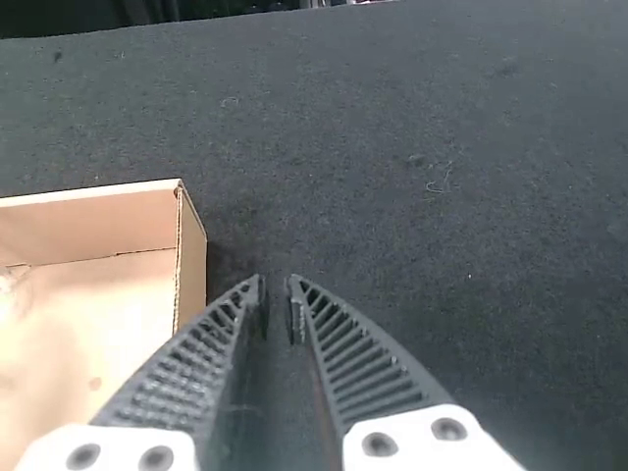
### how far away is the box wall at column 191, row 255 from the camera in this shot
Answer in cm.
21.2

### Out of point column 54, row 220 and point column 416, row 59, which is closer in?
point column 54, row 220

### Estimate how far from the lens point column 249, row 108 is. Answer in cm.
31.2

### Along the viewing direction, how far away is point column 403, row 95? Answer in cm.
30.5

### how far is it the box wall at column 191, row 255 to point column 416, row 59
Answer in cm.
22.2

### How far away does point column 343, row 419 sit from the point where this was shot? Answer in cm.
8.2

